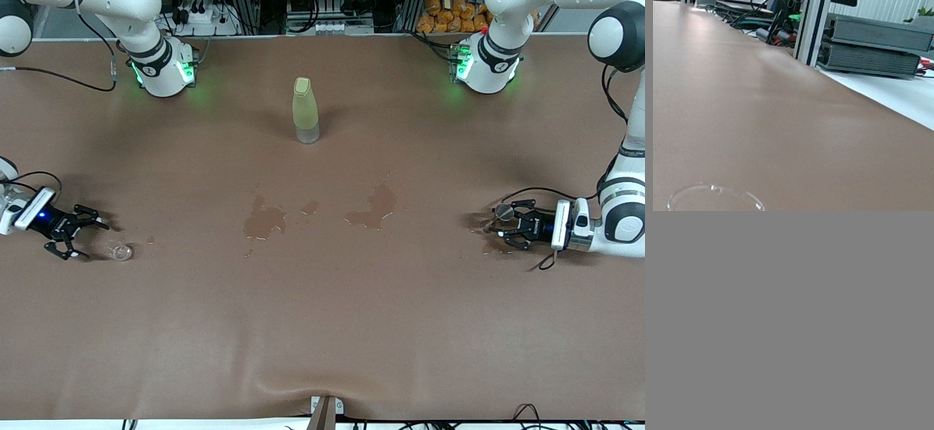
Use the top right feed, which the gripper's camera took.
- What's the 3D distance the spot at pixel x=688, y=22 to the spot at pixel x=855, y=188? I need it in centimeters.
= 101.3
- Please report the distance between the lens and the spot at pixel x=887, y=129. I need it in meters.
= 0.552
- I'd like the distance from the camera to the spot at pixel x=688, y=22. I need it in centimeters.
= 122.5
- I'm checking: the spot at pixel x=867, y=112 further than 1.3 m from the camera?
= Nope
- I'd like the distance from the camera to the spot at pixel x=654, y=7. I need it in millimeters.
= 1484
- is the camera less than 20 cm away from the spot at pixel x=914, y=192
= Nope
